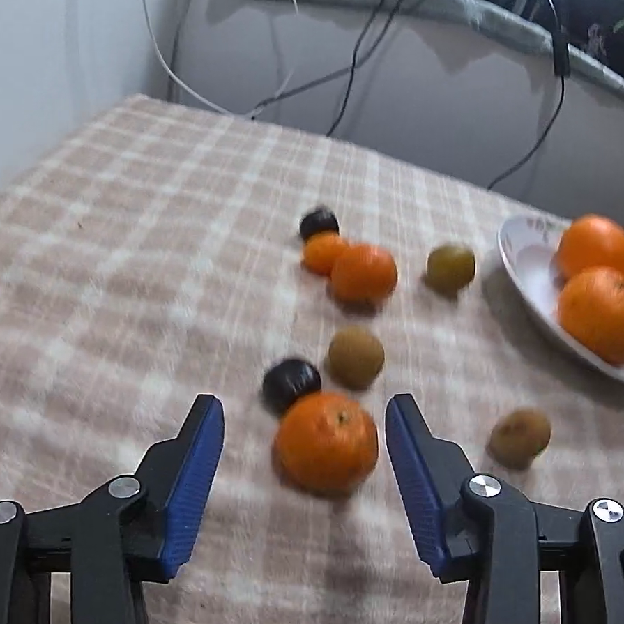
<question>To pick up the brown fruit at x=355, y=358, how wide is it across? Use a full sentence.</question>
<answer>For the brown fruit at x=355, y=358, the width is 2.6 cm.</answer>
<question>how far is it the white floral plate at x=529, y=238 to the brown fruit at x=355, y=358
Use a full sentence.</question>
<answer>As the crow flies, the white floral plate at x=529, y=238 to the brown fruit at x=355, y=358 is 22.1 cm.</answer>
<question>Which one's nearer, the dark fruit at x=293, y=377 or the white floral plate at x=529, y=238? Use a full sentence.</question>
<answer>Out of the dark fruit at x=293, y=377 and the white floral plate at x=529, y=238, closest to the camera is the dark fruit.</answer>
